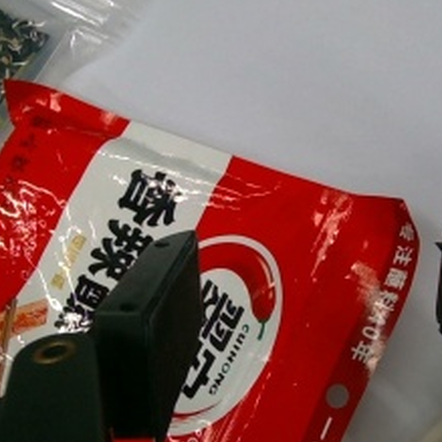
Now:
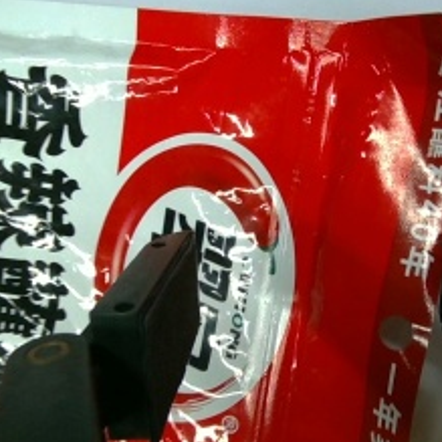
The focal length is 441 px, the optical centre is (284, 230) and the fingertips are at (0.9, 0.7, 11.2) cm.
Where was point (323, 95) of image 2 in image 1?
[327, 234]
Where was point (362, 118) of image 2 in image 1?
[349, 253]
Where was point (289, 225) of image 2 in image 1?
[281, 309]
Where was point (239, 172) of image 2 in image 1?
[261, 267]
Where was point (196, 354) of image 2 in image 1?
[189, 384]
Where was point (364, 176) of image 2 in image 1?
[340, 290]
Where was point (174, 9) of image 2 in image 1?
[255, 161]
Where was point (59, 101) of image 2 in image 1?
[166, 195]
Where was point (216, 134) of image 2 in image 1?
[255, 240]
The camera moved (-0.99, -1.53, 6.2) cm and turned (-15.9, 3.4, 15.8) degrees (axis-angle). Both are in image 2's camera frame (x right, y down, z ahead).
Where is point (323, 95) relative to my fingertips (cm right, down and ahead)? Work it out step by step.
Same point in image 1: (327, 234)
Lens distortion: small
Corrected for the turn = (327, 234) rotated by (15.9, -3.4, -15.8) degrees = (284, 102)
Shift in x = 284 − 323 = -39 px
Pixels from centre = 284 − 284 = 0 px
Depth = (focal length × move right − pixels from centre × move ahead) / shift = (441 × (-0.99) − 0 × 6.2) / (-39) = (-436.59 − 0) / (-39) = -436.59 / (-39) = 11.2 cm
Right of the camera = (x − centre x) × depth / focal length = (323 − 284) × 11.2 / 441 = 1.0 cm
Down from the camera = (y − centre y) × depth / focal length = (95 − 230) × 11.2 / 441 = -3.4 cm
Offset = (right, down, depth) − fingertips = (1.0, -3.4, 11.2) − (0.9, 0.7, 11.2) = (0.1, -4.1, 0.0) cm
Between the fingers? no
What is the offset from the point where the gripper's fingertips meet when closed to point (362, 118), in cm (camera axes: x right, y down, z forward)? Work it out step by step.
Same point in image 1: (349, 253)
Lens distortion: small
Corrected for the turn = (349, 253) rotated by (15.9, -3.4, -15.8) degrees = (311, 115)
Shift in x = 311 − 362 = -51 px
Pixels from centre = 311 − 284 = 27 px
Depth = (focal length × move right − pixels from centre × move ahead) / shift = (441 × (-0.99) − 27 × 6.2) / (-51) = (-436.59 − 167.4) / (-51) = -603.99 / (-51) = 11.8 cm
Right of the camera = (x − centre x) × depth / focal length = (362 − 284) × 11.8 / 441 = 2.1 cm
Down from the camera = (y − centre y) × depth / focal length = (118 − 230) × 11.8 / 441 = -3.0 cm
Offset = (right, down, depth) − fingertips = (2.1, -3.0, 11.8) − (0.9, 0.7, 11.2) = (1.2, -3.7, 0.6) cm
Between the fingers? no
